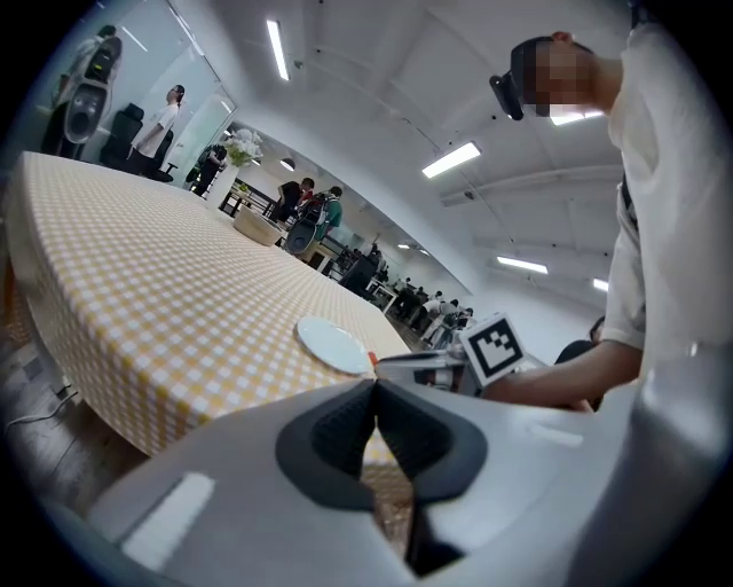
What's the camera's distance to the spot at (459, 227)? [m] Return JSON.
Answer:
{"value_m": 4.19}
Is the spot at (512, 208) less than 6 m out from the lens? Return JSON.
Answer:
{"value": true}
Find the distance between the spot at (353, 164) and the camera. [m] Return JSON.
Answer:
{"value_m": 3.17}
Check: the spot at (217, 288) nearer than 0.13 m to camera? Return JSON.
Answer:
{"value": false}
